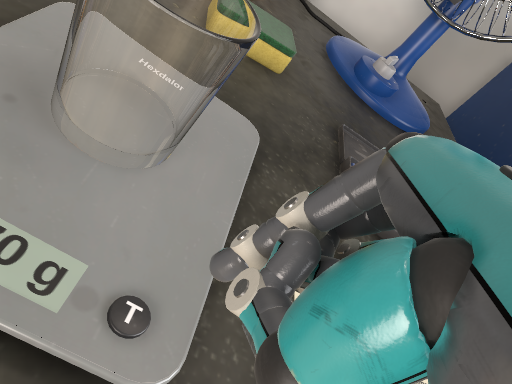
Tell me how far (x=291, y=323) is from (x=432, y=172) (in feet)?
0.115

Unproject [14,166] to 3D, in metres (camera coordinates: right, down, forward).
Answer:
(-0.108, -0.011, 0.180)

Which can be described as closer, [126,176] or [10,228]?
[10,228]

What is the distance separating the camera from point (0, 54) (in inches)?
8.50

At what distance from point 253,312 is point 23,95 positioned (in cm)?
18.8

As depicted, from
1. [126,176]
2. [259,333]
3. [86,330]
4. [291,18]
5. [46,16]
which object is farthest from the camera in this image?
[291,18]

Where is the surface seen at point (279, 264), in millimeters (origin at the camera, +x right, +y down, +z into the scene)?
(5, 16, 89)

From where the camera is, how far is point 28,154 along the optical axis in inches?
7.39

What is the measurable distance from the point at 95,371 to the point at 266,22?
1.294 ft

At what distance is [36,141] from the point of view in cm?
19.5

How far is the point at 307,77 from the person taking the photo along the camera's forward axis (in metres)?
0.503

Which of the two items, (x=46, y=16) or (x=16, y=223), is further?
(x=46, y=16)

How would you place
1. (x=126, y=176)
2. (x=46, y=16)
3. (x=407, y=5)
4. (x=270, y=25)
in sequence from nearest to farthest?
(x=126, y=176) → (x=46, y=16) → (x=270, y=25) → (x=407, y=5)

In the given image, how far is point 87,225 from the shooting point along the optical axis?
0.183 metres

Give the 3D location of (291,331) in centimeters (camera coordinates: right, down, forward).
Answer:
(0.6, 2.2, 6.4)

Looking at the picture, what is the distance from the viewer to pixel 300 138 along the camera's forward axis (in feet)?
1.285

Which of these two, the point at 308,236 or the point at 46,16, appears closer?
the point at 308,236

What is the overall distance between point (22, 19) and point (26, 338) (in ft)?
0.637

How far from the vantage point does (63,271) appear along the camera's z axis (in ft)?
0.535

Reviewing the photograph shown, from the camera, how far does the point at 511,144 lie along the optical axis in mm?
666

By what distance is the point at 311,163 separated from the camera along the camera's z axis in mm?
374

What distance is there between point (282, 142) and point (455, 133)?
58.5cm

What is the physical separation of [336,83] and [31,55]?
40.6cm
